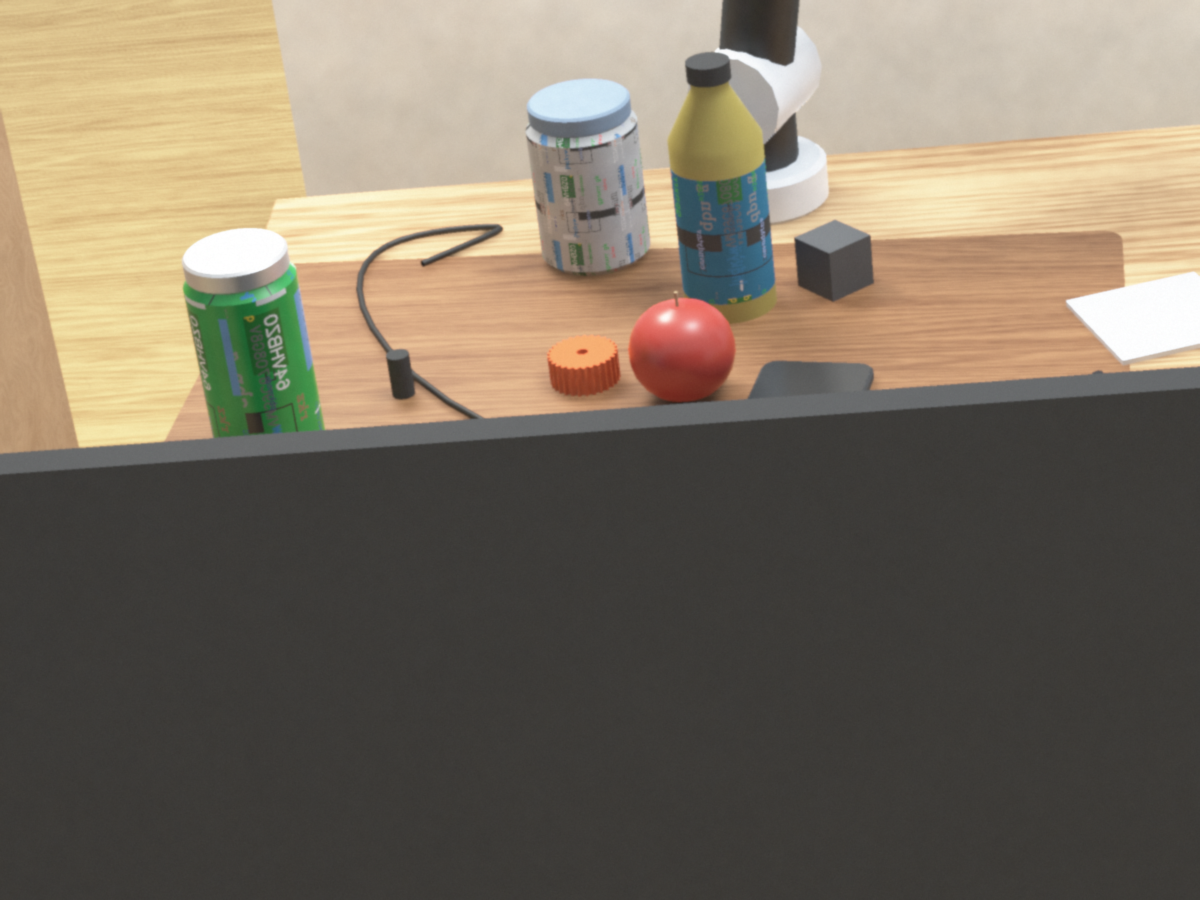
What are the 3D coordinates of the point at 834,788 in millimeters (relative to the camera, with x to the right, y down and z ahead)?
(115, 166, 1384)

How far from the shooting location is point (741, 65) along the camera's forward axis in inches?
79.11

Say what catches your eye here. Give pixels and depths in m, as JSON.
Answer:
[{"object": "bottle", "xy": [721, 196], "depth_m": 1.890}, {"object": "gear", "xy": [584, 365], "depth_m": 1.863}]

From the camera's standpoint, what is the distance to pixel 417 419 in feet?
6.13

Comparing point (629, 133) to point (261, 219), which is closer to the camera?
point (629, 133)

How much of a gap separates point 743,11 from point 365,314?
342mm

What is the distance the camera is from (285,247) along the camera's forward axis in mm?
1774

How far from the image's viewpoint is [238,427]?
180.0 cm

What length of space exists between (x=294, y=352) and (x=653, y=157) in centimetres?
64.0

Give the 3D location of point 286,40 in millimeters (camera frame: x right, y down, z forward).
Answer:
(-257, -335, 2317)

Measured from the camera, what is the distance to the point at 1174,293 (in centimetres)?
189.7

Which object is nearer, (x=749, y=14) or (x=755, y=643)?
(x=755, y=643)

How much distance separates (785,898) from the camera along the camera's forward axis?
141.9 centimetres

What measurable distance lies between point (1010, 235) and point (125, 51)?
8.261 feet

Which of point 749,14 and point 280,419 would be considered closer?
point 280,419

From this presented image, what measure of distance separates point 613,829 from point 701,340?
1.596 feet

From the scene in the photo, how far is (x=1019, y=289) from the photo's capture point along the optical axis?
6.348 feet

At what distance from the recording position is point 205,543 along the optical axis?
52.35 inches
